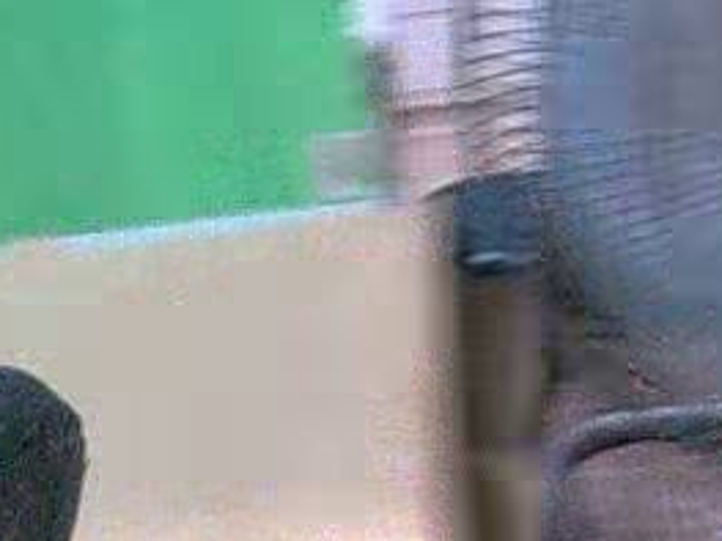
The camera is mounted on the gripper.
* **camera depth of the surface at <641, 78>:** 419 millimetres
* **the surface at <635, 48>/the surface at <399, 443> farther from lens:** The surface at <635, 48>
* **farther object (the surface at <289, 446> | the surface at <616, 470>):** The surface at <616, 470>
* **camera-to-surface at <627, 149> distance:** 429 millimetres
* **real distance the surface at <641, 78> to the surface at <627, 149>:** 28 millimetres
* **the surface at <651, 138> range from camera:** 426 millimetres
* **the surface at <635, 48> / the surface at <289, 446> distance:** 197 millimetres
